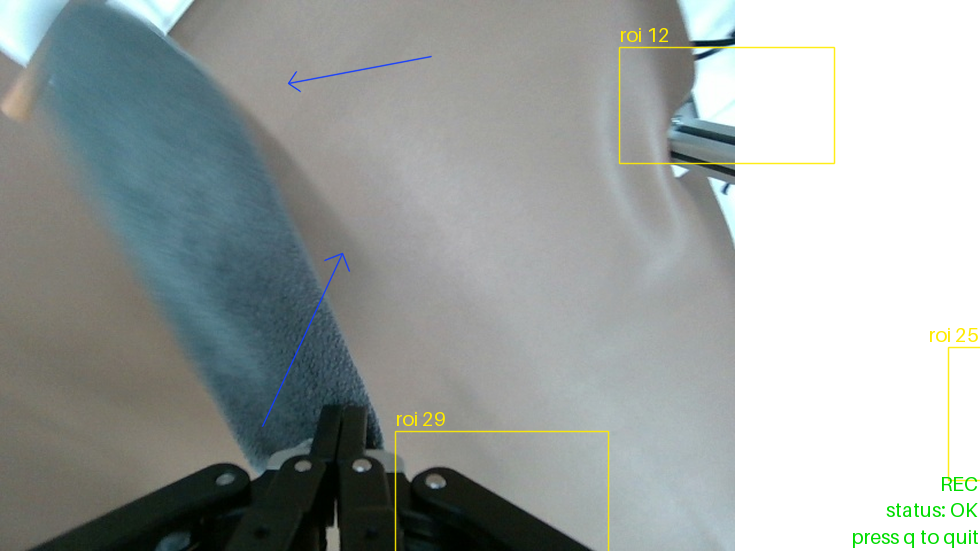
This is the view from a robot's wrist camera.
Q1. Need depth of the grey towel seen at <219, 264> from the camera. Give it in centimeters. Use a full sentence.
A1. The estimated depth of the grey towel seen at <219, 264> from the camera is 21.3 centimeters.

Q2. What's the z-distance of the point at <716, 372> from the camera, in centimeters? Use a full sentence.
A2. The distance from the camera to the point at <716, 372> is 71.4 centimeters.

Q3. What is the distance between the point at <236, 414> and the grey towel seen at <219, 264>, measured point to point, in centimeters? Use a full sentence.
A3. The grey towel seen at <219, 264> lies at a distance from the point at <236, 414> of about 7.0 centimeters.

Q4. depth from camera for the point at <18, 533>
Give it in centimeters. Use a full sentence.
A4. Along the camera's viewing axis, the point at <18, 533> is 59.4 centimeters out.

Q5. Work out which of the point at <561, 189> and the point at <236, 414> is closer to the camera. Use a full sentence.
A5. Looking at the point at <561, 189> and the point at <236, 414>, the camera sits closer to the point at <236, 414>.

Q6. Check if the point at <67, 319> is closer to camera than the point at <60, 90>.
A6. Nope.

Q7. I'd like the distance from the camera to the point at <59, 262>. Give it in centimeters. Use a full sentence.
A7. From where the picture was taken, the point at <59, 262> is about 44.0 centimeters away.

